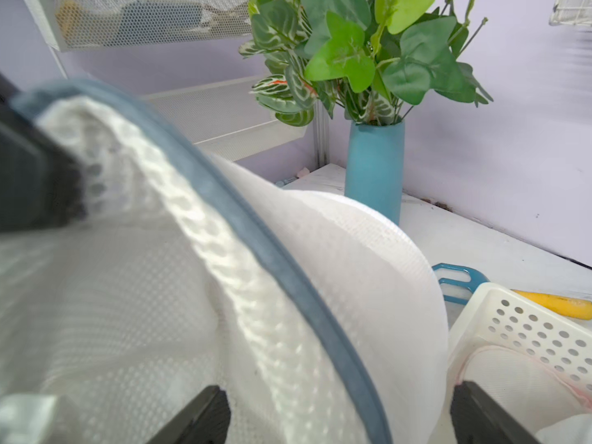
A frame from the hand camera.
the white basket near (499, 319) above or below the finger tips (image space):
Above
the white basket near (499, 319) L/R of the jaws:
Right
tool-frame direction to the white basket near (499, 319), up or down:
Down
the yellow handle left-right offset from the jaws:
0.322 meters to the right
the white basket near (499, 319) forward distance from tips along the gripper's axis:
0.201 meters
